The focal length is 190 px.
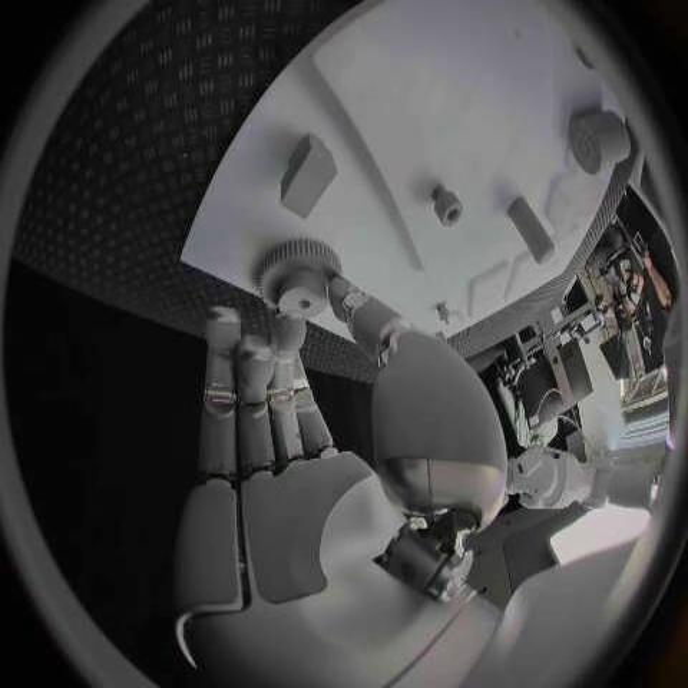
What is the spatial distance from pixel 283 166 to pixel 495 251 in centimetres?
19.5

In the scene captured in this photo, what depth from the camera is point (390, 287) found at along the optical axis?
0.172 m

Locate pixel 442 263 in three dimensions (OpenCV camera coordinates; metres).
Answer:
(0.081, -0.050, 0.133)

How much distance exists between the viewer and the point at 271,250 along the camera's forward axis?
0.370ft

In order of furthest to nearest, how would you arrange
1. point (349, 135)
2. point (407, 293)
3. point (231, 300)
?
point (407, 293), point (231, 300), point (349, 135)

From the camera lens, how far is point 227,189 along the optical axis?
2.94 inches

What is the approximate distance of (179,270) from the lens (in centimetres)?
10.5

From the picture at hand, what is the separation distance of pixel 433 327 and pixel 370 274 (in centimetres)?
17.6

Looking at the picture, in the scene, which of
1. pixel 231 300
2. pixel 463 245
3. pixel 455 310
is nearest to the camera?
pixel 463 245

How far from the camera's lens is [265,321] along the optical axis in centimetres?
18.1

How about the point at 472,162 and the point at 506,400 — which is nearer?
the point at 472,162

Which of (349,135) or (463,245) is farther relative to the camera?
(463,245)

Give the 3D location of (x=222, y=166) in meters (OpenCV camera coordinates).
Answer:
(-0.054, -0.066, 0.065)

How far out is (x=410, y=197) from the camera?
8.4 cm

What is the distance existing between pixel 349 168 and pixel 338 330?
0.152 m

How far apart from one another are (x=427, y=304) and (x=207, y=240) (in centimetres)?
22.0

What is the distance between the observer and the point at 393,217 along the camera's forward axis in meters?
0.109

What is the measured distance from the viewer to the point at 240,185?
7.5cm

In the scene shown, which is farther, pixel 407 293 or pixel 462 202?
pixel 407 293

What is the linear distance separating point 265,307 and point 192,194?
0.327 ft

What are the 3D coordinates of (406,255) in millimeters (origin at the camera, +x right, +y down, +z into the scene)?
(53, -55, 140)

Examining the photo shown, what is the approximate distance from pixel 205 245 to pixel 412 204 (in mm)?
121

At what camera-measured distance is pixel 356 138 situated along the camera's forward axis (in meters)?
0.069
